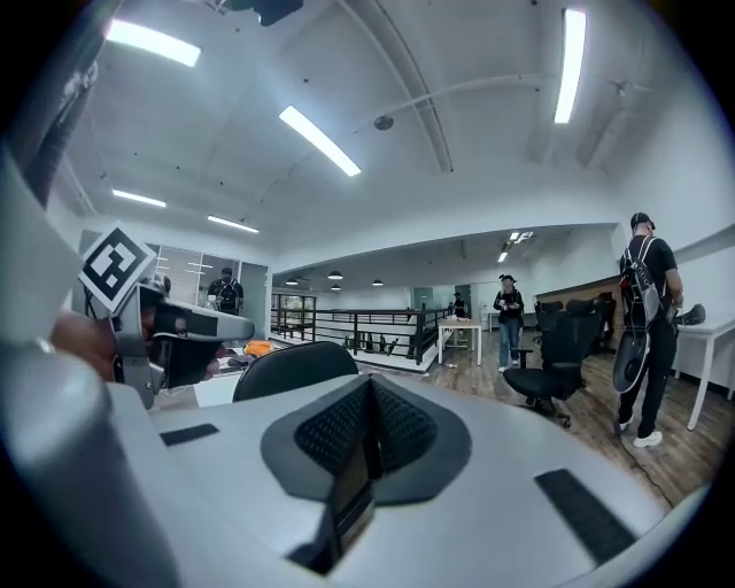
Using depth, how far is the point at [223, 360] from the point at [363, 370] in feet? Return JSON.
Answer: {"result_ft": 8.2}
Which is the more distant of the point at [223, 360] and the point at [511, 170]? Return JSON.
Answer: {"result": "point at [511, 170]"}
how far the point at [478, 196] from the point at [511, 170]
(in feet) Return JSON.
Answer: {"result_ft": 2.7}
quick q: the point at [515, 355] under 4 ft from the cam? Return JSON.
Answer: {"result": false}
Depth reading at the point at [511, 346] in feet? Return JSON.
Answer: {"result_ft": 8.0}
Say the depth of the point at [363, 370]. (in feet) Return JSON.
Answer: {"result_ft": 9.4}
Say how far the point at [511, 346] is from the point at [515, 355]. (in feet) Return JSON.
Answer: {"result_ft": 1.5}
